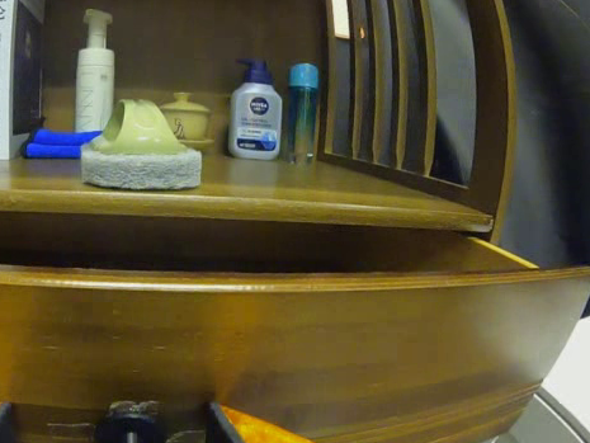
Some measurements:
From the viewpoint of this photo, the surface at (142,78) is 50.0 cm away.
The actual distance between the surface at (335,324) and the surface at (18,92) is close to 38.4 cm.
In the real scene, the surface at (5,411) and the surface at (348,51) are separated by 58.7 cm, point to point.
Seen from the camera, the surface at (348,51) lies at a depth of 54.0 cm.
The camera sees the surface at (5,411) at a depth of 10.0 cm.
The picture puts the surface at (18,92) at a depth of 32.7 cm.
